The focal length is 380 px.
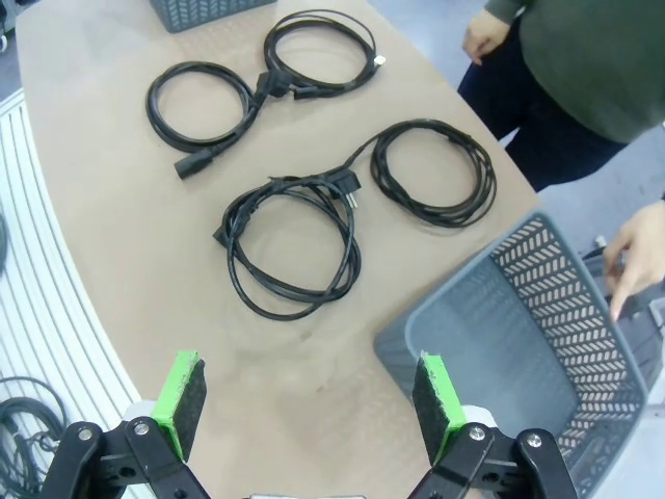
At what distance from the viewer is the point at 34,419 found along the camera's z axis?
1.372 feet

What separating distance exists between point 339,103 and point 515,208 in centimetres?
29.5

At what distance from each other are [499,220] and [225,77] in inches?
16.84

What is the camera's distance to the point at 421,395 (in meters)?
0.12

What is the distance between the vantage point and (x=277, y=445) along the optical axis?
0.36 metres

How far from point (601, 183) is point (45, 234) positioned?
2.42m

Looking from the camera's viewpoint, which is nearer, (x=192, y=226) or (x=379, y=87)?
(x=192, y=226)

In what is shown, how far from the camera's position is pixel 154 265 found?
39.1 centimetres

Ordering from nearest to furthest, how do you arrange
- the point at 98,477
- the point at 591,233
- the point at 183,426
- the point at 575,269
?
the point at 98,477 → the point at 183,426 → the point at 575,269 → the point at 591,233

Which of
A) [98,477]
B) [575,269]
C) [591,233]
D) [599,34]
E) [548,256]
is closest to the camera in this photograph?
[98,477]

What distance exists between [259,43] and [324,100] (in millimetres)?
148

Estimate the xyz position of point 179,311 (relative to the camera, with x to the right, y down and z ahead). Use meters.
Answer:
(-0.166, 0.057, 0.383)

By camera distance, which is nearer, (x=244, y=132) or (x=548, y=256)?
(x=548, y=256)

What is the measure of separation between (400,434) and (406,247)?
8.67 inches

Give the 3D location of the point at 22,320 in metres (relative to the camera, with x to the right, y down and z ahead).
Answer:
(-0.506, 0.102, 0.461)

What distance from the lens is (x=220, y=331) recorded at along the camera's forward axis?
0.39m

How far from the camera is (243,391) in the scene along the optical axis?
0.37 meters

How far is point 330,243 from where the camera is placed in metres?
0.44

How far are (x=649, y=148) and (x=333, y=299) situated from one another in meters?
3.00

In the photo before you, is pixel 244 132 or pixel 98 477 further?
pixel 244 132

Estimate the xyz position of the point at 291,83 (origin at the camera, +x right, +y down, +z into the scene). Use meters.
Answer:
(-0.057, -0.241, 0.483)

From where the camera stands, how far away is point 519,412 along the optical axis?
1.372 feet

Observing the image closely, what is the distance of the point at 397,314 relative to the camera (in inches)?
16.88
